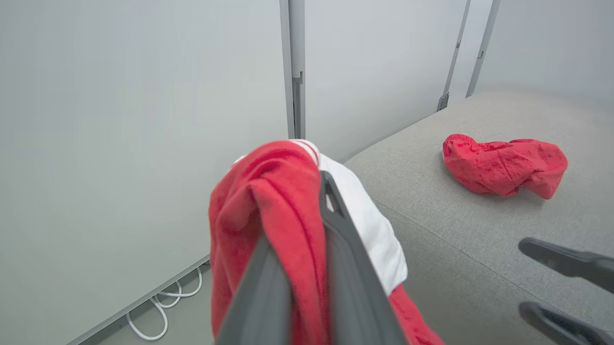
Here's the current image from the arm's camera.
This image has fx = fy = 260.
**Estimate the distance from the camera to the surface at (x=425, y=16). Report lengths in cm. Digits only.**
97.2

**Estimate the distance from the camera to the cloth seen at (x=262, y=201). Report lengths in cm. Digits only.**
7.7

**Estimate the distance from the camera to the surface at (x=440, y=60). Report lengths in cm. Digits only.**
122.9

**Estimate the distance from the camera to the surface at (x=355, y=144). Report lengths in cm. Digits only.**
101.7

